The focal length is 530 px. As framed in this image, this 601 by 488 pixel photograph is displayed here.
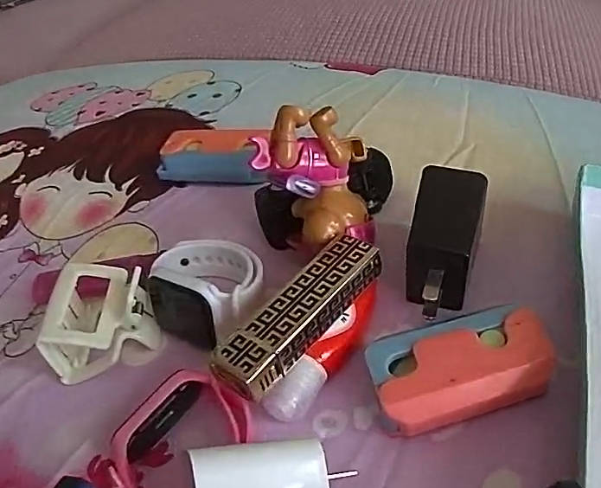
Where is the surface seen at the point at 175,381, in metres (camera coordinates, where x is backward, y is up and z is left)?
(-0.192, -0.051, 0.047)

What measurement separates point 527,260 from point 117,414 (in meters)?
0.20

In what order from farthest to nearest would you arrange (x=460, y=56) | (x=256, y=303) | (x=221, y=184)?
(x=460, y=56)
(x=221, y=184)
(x=256, y=303)

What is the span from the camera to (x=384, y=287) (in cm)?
24.0

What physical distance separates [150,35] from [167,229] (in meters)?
0.41

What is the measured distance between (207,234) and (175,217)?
0.03m

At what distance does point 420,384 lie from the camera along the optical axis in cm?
17.9

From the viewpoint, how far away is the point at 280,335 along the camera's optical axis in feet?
0.62

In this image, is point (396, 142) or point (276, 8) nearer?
point (396, 142)

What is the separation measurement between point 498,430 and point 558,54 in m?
0.40

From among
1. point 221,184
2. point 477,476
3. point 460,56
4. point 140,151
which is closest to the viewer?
point 477,476

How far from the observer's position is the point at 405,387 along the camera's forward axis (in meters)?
0.18

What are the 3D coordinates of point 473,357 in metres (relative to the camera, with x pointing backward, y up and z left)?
(-0.184, -0.041, -0.063)

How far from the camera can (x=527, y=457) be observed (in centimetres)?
16.7

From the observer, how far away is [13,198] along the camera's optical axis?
0.34 m

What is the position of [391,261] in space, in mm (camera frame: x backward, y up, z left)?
(-252, -8, -43)

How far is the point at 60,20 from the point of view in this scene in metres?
0.82

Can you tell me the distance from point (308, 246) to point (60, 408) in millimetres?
131

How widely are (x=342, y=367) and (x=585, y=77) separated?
1.229 feet

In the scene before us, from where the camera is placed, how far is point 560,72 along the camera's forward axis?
42.0 centimetres

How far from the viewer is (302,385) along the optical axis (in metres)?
0.19

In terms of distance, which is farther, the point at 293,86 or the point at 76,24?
the point at 76,24
